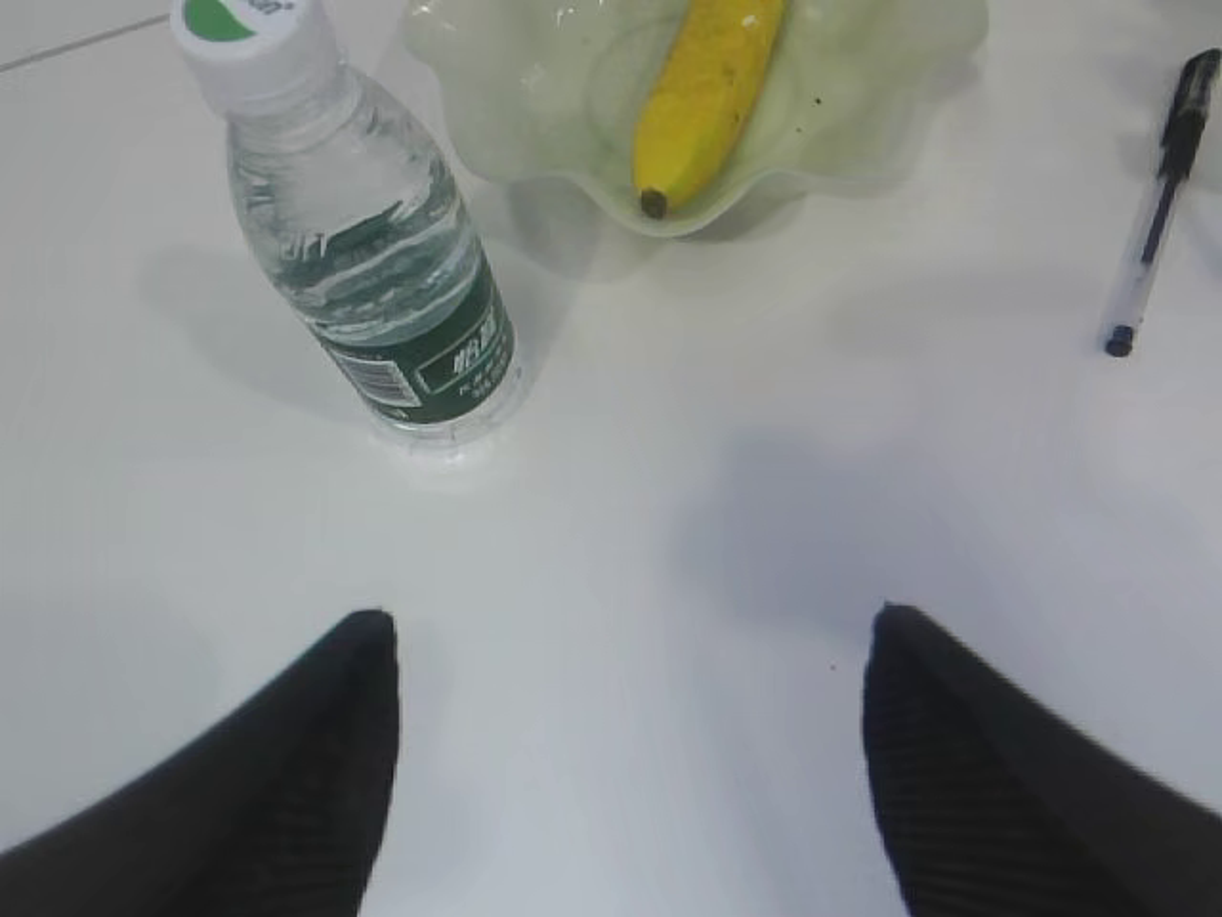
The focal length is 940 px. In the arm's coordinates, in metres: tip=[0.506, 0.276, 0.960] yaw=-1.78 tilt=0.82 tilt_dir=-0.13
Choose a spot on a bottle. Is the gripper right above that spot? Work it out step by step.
Bottle: at (371, 247)
Spot straight below the gripper: (670, 792)
Gap right in the image ≈ -0.073 m
Gap up in the image ≈ 0.123 m
Image right, in the arm's axes = (cos(yaw), sin(yaw)) = (cos(-1.78), sin(-1.78)) = (-0.208, -0.978)
Image up, in the arm's axes = (-sin(yaw), cos(yaw)) = (0.978, -0.208)
Move = gap right × image right + gap up × image up = -0.073 × (-0.208, -0.978) + 0.123 × (0.978, -0.208) = (0.135, 0.046) m
Goal = tip + move = (0.506, 0.276) + (0.135, 0.046) = (0.641, 0.322) m
Length of the move = √(0.135² + 0.046²) = 0.143 m
Lined up (within 0.02 m)? 0.143 ≥ 0.02, so no
